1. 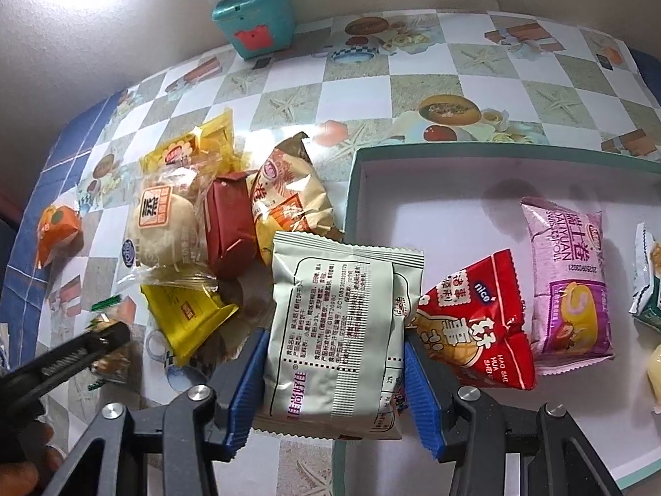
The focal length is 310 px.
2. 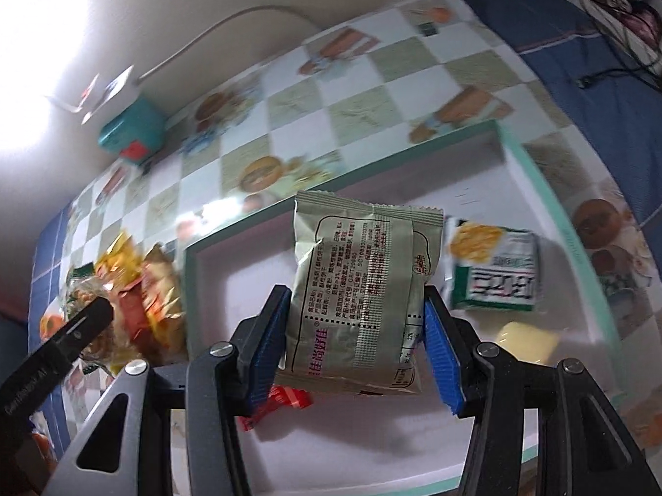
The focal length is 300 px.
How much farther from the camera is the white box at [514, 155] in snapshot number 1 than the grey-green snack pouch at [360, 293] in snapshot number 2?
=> 6.9 centimetres
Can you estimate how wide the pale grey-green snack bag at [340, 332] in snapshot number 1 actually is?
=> 4.8 centimetres
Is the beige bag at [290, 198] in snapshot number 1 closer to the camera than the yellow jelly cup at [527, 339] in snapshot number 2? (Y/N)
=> N
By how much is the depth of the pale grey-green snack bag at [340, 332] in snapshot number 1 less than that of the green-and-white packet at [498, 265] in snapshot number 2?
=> 6.5 centimetres
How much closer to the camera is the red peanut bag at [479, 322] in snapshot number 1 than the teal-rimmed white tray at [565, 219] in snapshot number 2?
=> 3.1 centimetres
